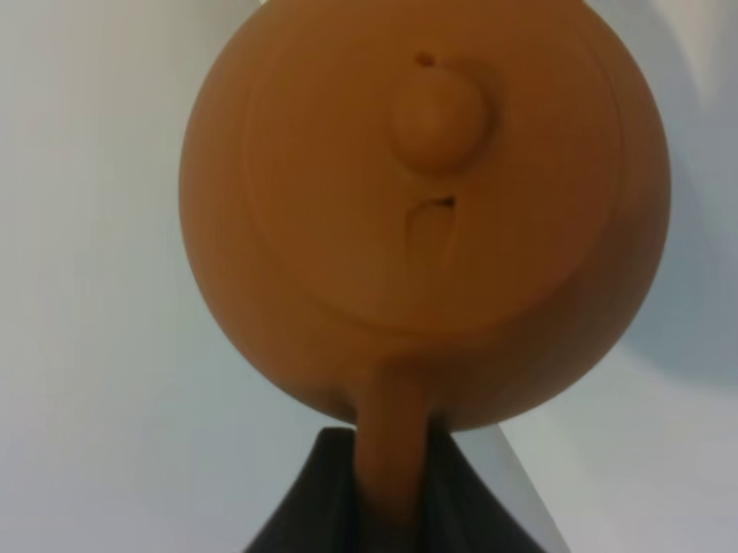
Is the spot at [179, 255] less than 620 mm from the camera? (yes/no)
yes
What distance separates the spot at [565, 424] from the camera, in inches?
11.1 in
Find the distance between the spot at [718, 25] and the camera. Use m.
0.166 m
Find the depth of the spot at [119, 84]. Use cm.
28.4 cm
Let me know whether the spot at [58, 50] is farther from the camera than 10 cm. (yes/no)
yes
